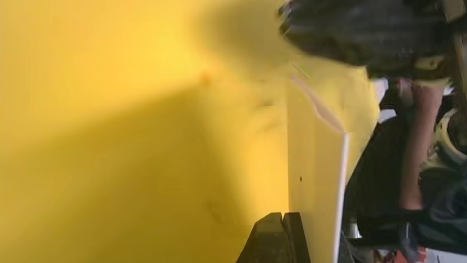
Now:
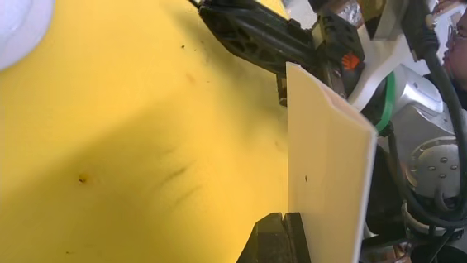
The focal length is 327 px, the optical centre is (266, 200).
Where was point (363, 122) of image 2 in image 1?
on the gripper
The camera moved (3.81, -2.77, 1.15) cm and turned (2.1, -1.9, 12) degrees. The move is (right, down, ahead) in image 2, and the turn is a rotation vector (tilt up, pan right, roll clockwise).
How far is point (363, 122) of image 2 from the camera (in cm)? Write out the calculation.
Match in image 1: it moves with the camera, so can't triangulate
Depth by eye ≈ 4.8 cm
